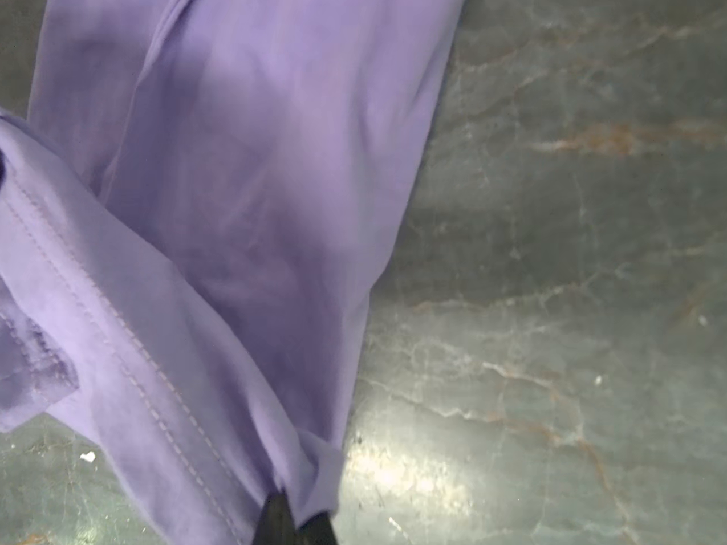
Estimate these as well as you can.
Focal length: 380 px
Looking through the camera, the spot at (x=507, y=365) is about 16.1 cm away.
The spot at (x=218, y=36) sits 15.7 cm from the camera.
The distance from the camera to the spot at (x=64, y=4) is 17.4 cm.
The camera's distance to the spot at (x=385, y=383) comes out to 16.9 cm.
